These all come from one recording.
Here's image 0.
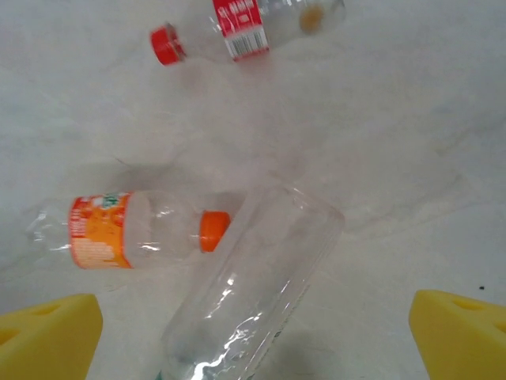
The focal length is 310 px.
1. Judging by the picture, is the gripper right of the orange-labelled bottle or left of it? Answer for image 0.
right
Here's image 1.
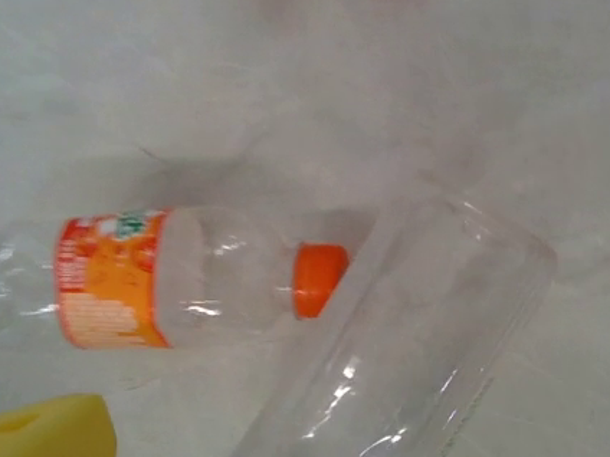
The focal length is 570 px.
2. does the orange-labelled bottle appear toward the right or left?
left
